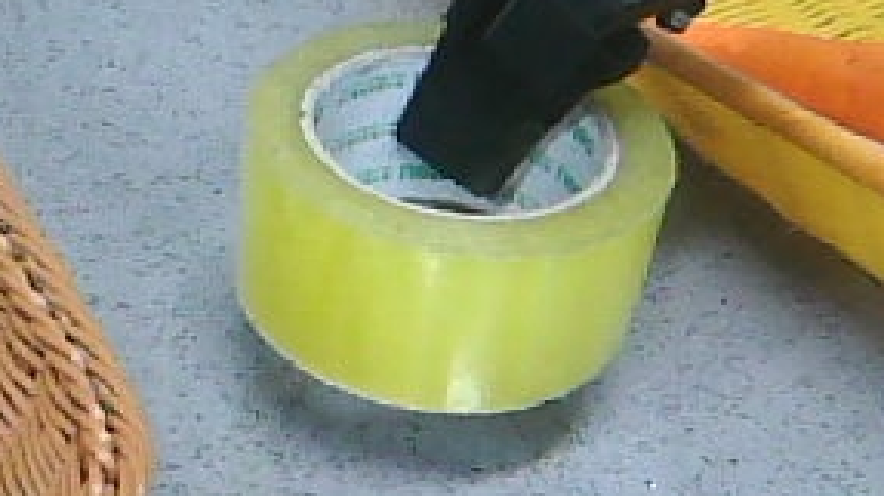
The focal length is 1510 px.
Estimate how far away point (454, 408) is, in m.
0.375
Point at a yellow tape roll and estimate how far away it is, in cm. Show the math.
Location: (423, 294)
Endpoints: (245, 171), (646, 281)
Size in the image = sqrt((646 - 245)^2 + (281 - 171)^2) = 416 px
Physical size: about 10.4 cm
Distance = focal length * physical size / size in the image = 1510 * 10.4 / 416 = 37.8 cm
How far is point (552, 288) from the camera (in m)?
0.355
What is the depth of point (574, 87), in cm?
37.2
